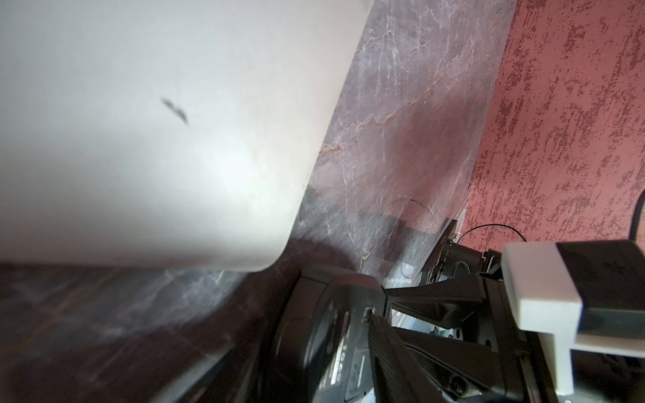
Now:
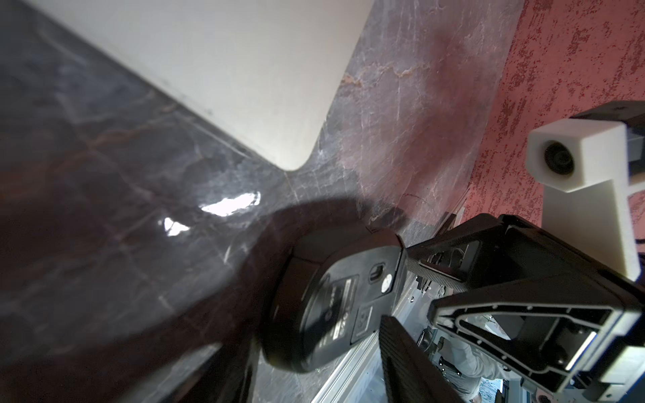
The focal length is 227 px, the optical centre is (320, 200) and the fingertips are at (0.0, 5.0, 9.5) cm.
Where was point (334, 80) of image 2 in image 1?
[304, 172]
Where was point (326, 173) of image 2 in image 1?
[309, 238]
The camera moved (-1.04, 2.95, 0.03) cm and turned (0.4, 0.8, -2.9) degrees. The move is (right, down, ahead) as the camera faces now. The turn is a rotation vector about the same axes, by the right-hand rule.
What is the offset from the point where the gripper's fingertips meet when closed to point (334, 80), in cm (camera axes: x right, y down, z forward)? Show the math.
Same point in image 1: (304, 172)
Lens distortion: small
Corrected for the turn = (304, 172) rotated by (-0.4, -0.8, 2.9) degrees = (302, 173)
Disparity in y = 173 - 80 = 93 px
Pixels from centre = 173 - 200 = -27 px
Depth = (focal length × move down - pixels from centre × move ahead) / disparity = (227 × 2.95 - (-27) × 0.03) / 93 = (669.65 - (-0.81)) / 93 = 670.46 / 93 = 7.2 cm
Right of the camera ≈ 0.4 cm
Down from the camera ≈ -3.6 cm
Offset = (right, down, depth) - fingertips = (0.4, -3.6, 7.2) - (0.0, 5.0, 9.5) = (0.4, -8.6, -2.3) cm
Between the fingers? no
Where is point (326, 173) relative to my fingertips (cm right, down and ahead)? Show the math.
Same point in image 1: (309, 238)
Lens distortion: small
Corrected for the turn = (309, 238) rotated by (-0.4, -0.8, 2.9) degrees = (304, 239)
Disparity in y = 239 - 173 = 66 px
Pixels from centre = 239 - 200 = 39 px
Depth = (focal length × move down - pixels from centre × move ahead) / disparity = (227 × 2.95 - 39 × 0.03) / 66 = (669.65 - 1.17) / 66 = 668.48 / 66 = 10.1 cm
Right of the camera = (x - centre x) × depth / focal length = (326 - 320) × 10.1 / 227 = 0.3 cm
Down from the camera = (y - centre y) × depth / focal length = (173 - 200) × 10.1 / 227 = -1.2 cm
Offset = (right, down, depth) - fingertips = (0.3, -1.2, 10.1) - (0.0, 5.0, 9.5) = (0.3, -6.2, 0.6) cm
Between the fingers? no
